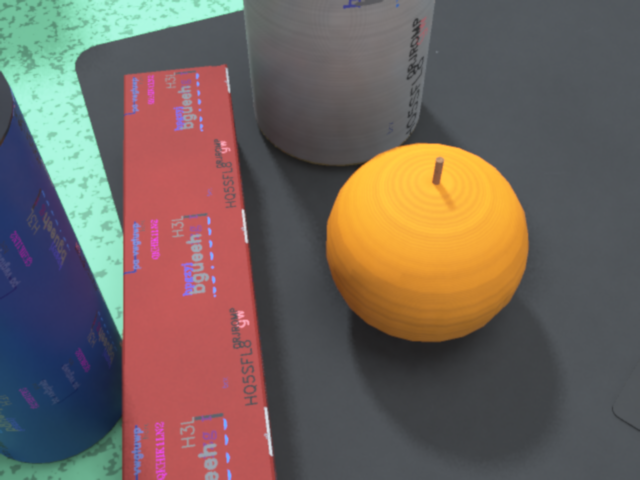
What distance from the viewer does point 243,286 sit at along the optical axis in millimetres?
235

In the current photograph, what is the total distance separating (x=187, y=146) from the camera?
0.271m

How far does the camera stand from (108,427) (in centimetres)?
24.8

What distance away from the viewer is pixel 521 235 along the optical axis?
241mm

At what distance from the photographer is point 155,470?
20.1cm

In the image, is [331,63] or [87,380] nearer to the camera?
[87,380]

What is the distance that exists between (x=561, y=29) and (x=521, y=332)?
0.582 feet

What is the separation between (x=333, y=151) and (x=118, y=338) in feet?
0.386

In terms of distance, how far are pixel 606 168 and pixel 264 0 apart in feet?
0.527

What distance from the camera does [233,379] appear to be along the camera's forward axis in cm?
21.6

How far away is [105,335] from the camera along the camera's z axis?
0.227m

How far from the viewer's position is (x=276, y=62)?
284mm

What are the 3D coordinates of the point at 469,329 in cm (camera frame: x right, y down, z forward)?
(4.8, 2.9, 24.4)

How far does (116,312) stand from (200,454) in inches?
3.75

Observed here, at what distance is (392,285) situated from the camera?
0.760ft

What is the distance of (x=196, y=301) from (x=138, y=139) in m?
0.074

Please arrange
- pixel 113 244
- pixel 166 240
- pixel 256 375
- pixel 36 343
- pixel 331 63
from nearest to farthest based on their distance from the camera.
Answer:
pixel 36 343 < pixel 256 375 < pixel 166 240 < pixel 331 63 < pixel 113 244

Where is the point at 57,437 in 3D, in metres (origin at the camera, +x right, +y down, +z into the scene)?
(-0.080, 0.060, 0.232)

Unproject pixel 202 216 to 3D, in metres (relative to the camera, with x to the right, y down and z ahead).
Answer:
(-0.039, -0.008, 0.252)

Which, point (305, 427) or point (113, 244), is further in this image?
point (113, 244)

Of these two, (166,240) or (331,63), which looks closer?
(166,240)

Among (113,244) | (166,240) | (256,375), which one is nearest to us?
(256,375)
